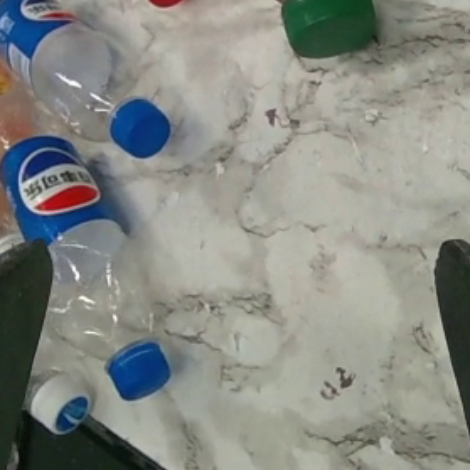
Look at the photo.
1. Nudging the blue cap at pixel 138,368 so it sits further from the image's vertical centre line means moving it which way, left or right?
left
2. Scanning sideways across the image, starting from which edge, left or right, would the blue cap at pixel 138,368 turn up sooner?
left
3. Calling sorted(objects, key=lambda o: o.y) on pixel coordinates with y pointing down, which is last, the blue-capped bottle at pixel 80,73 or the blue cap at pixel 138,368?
the blue cap
